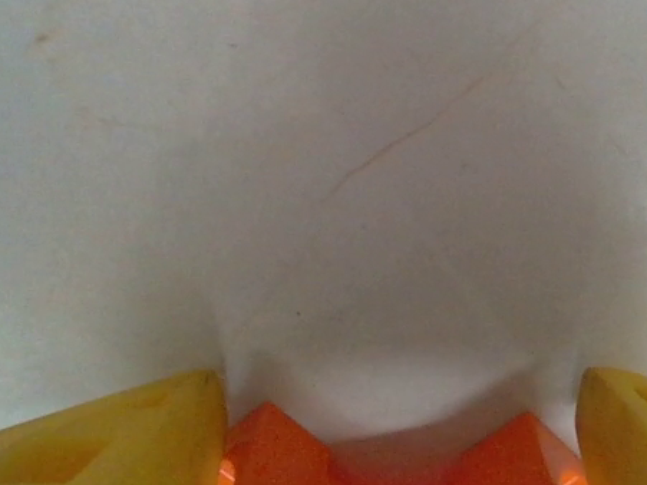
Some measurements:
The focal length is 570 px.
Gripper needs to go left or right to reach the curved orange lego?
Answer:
right
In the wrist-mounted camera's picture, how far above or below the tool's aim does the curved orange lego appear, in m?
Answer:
0.007 m down
